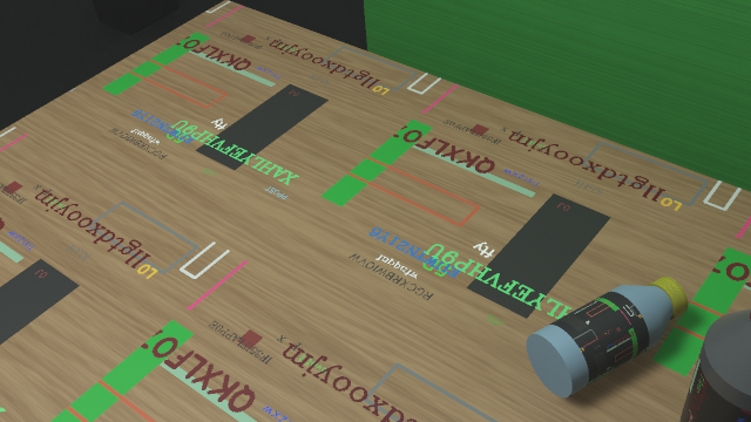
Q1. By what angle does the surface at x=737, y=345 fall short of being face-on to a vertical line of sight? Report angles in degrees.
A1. Roughly 53°.

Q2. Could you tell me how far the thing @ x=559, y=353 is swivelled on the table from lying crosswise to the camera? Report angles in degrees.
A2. Roughly 31°.

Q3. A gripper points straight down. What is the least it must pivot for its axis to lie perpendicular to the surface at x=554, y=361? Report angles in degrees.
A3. Roughly 90°.

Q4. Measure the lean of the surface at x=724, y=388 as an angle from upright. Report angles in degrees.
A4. Roughly 1°.

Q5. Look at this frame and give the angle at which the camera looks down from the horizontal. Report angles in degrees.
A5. Roughly 42°.

